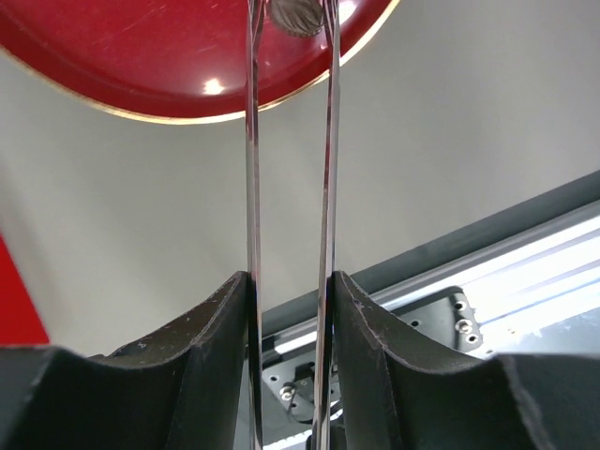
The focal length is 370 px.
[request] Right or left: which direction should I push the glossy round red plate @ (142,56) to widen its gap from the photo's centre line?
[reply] left
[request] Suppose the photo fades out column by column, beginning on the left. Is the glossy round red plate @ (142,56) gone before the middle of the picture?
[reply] yes
